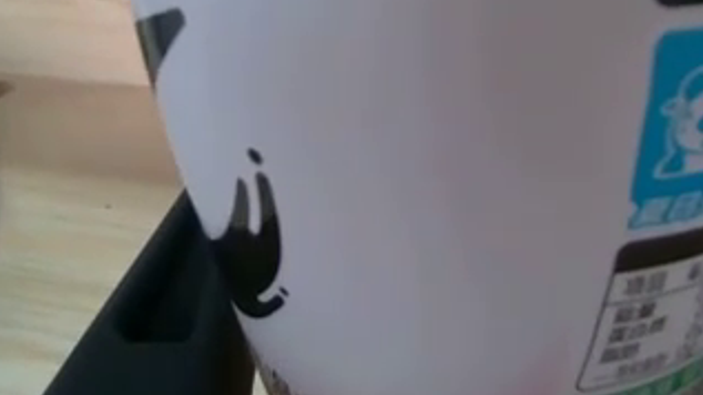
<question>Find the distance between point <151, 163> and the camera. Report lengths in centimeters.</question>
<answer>Looks like 49.1cm.</answer>
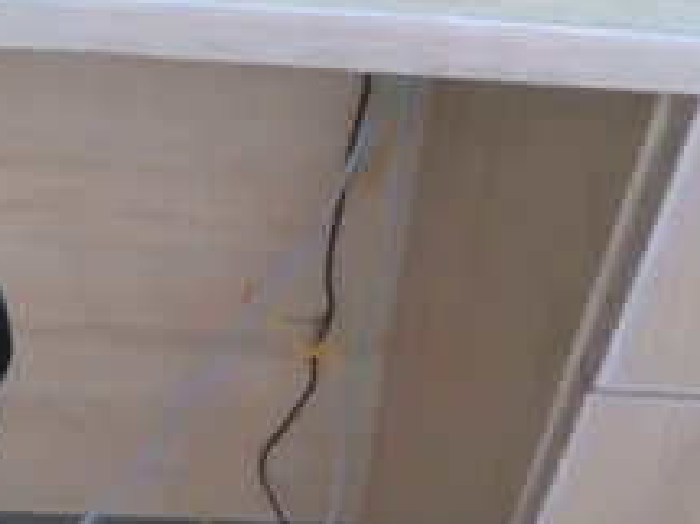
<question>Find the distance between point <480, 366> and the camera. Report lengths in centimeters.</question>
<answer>Looks like 59.7cm.</answer>
